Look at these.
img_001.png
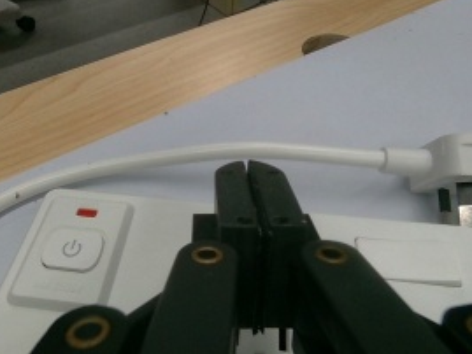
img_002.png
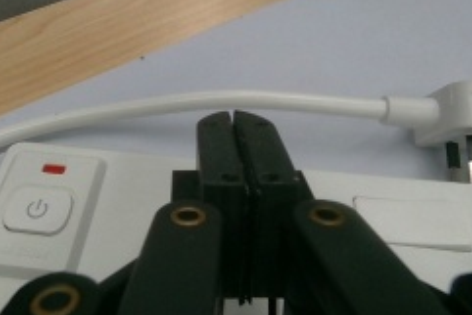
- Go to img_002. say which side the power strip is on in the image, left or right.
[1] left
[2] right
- [1]
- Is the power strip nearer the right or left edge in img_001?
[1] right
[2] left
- [2]
